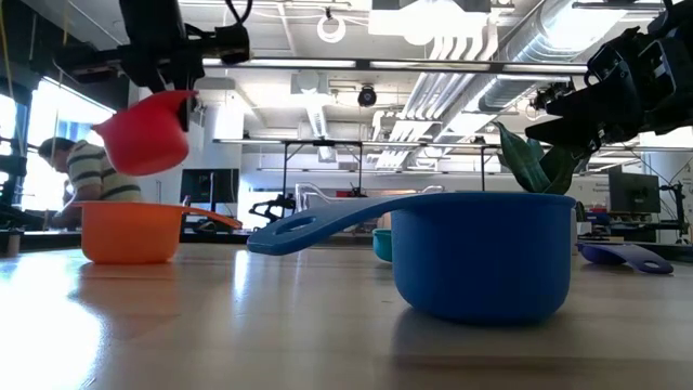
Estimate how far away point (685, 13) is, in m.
0.377
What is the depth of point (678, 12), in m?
0.382
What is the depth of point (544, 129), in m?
0.430
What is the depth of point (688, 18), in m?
0.376
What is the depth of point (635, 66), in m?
0.379
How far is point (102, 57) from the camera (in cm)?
35.9
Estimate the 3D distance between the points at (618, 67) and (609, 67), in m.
0.070
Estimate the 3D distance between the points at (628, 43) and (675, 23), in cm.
6.5
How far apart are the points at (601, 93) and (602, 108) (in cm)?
1.9
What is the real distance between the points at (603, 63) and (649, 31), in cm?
4.9
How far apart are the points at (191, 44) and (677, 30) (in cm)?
52.5
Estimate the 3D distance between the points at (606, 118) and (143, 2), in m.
0.475
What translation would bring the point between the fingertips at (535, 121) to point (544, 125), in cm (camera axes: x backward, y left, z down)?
-2.9, -2.6, -0.2
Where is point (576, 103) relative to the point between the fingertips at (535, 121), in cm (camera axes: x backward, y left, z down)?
4.2, -2.0, -1.0
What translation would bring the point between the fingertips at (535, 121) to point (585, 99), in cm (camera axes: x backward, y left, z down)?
4.5, -2.7, -1.4
